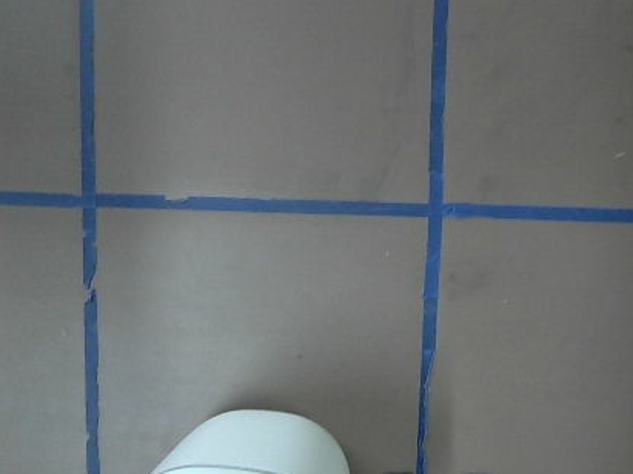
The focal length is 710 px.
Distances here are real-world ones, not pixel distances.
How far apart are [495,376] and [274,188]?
8.11 inches

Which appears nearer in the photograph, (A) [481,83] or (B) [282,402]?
(A) [481,83]

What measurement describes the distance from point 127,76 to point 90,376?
0.22 m

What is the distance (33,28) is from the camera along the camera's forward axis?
509 mm

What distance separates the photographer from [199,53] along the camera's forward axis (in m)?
0.50

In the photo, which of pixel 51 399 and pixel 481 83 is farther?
pixel 51 399

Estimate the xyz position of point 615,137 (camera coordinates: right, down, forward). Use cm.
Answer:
(20.4, -6.8, 47.1)

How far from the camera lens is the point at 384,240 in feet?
1.64

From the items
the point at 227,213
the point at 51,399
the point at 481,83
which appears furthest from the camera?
the point at 51,399

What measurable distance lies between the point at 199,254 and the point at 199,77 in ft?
0.40

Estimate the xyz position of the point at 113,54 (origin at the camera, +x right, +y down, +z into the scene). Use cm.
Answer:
(-13.7, -12.4, 50.5)

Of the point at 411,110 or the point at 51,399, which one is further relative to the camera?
the point at 51,399

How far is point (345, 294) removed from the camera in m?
0.51

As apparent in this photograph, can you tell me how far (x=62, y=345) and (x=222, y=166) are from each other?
17.7cm

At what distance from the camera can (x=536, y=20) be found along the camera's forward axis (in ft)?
1.54

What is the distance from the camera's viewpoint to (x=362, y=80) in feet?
1.60

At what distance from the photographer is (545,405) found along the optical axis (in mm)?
497

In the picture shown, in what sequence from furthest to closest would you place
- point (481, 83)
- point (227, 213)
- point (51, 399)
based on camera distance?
point (51, 399)
point (227, 213)
point (481, 83)

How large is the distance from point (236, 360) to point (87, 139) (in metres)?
0.19

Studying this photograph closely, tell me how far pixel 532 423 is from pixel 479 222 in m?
0.15

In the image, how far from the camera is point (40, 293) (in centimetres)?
53.3

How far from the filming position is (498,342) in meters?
0.50

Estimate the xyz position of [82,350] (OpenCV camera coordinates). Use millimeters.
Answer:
(-169, 83, 534)
